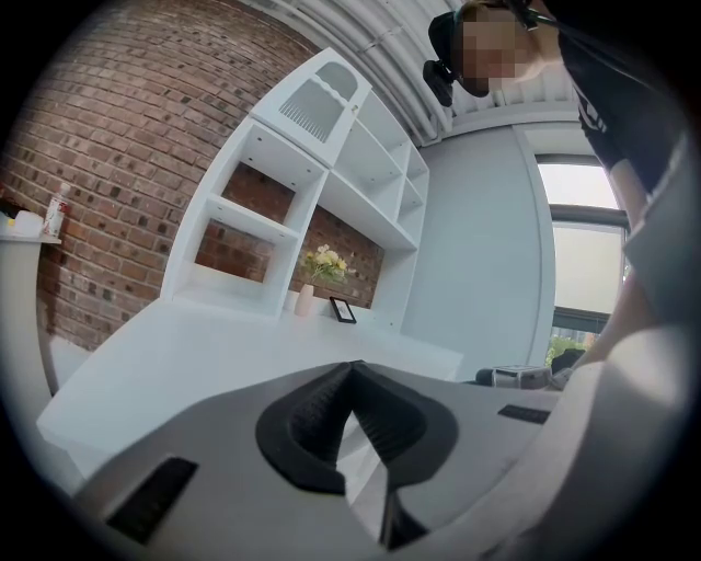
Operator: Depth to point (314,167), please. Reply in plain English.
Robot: 458mm from the camera.
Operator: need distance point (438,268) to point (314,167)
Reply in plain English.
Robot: 1017mm
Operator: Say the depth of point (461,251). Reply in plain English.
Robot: 1007mm or so.
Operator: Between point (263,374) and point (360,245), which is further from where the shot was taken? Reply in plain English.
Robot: Point (360,245), I'd say.
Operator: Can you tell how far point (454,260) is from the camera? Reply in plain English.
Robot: Estimated at 1032mm.
